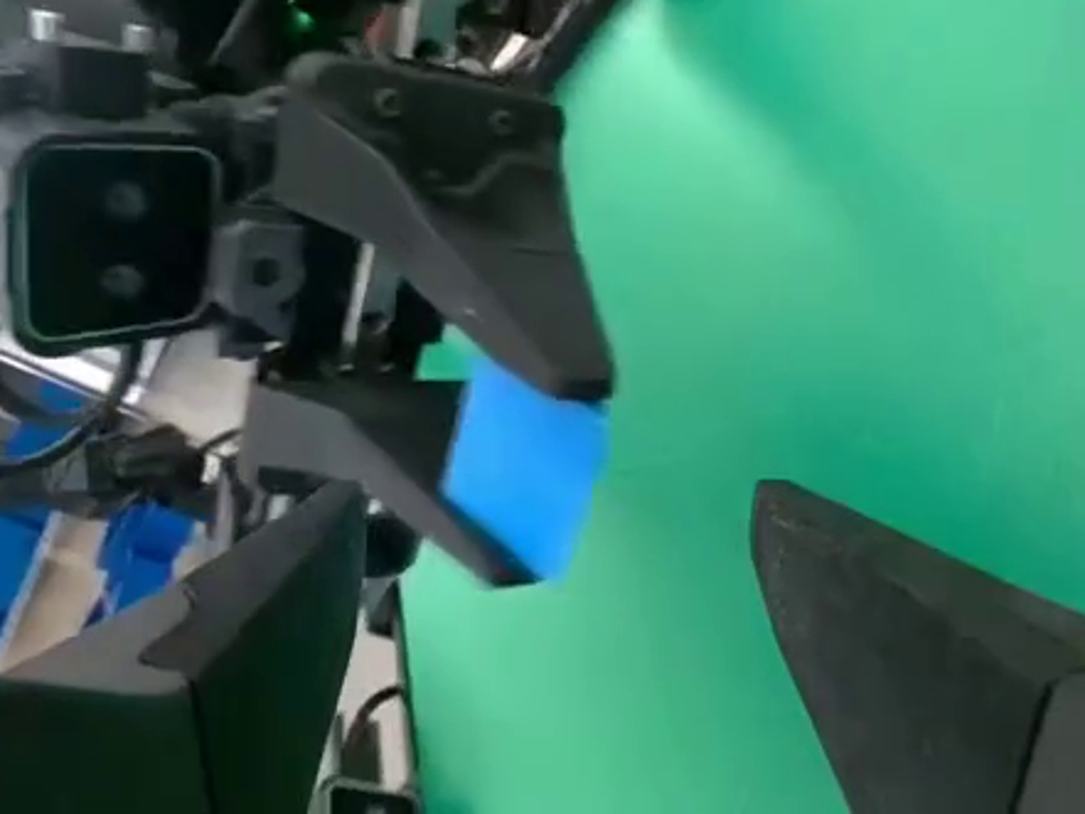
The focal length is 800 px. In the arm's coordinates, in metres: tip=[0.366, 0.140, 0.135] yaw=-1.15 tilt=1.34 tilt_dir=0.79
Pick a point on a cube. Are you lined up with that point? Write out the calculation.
Cube: at (520, 475)
Going straight down, the gripper lands at: (1071, 723)
Error right in the picture ≈ -0.009 m
Error up in the picture ≈ 0.013 m
Picture right, in the arm's axes = (cos(yaw), sin(yaw)) = (cos(-1.15), sin(-1.15)) = (0.408, -0.913)
Picture up, in the arm's axes = (-sin(yaw), cos(yaw)) = (0.913, 0.408)
Move = error right · picture right + error up · picture up = -0.009 · (0.408, -0.913) + 0.013 · (0.913, 0.408) = (0.008, 0.014) m
Target = tip + move = (0.366, 0.140) + (0.008, 0.014) = (0.374, 0.154) m
Length of the move = √(0.008² + 0.014²) = 0.016 m
Lined up (within 0.02 m)? 0.016 < 0.02, so yes
